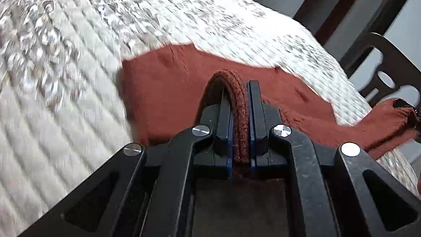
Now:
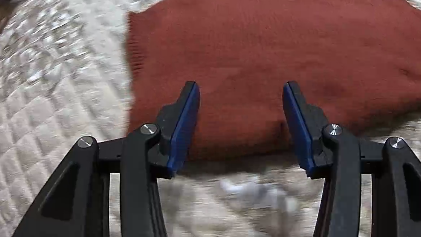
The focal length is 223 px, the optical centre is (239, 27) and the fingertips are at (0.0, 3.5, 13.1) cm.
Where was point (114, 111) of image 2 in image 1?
[116, 134]
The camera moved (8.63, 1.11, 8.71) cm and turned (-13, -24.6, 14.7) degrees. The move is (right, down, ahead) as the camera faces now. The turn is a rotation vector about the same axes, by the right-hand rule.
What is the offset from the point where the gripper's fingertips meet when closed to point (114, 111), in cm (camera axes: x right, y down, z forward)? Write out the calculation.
Match in image 1: (116, 134)
Lens distortion: noticeable, but triangulation still works here
Without the rotation = (116, 134) rotated by (13, 24.6, -14.7) degrees = (246, 81)
Parallax in x = 246 - 114 = 132 px
Pixels from centre = 246 - 239 = 7 px
Depth = (focal length * move right - pixels from centre * move ahead) / parallax = (223 * 8.63 - 7 * 8.71) / 132 = (1924.49 - 60.97) / 132 = 1863.52 / 132 = 14.1 cm
Right of the camera: about -9.4 cm
Down from the camera: about 6.3 cm
Offset = (right, down, depth) - fingertips = (-9.4, 6.3, 14.1) - (0.0, 3.5, 13.1) = (-9.4, 2.8, 1.0) cm
Between the fingers? no
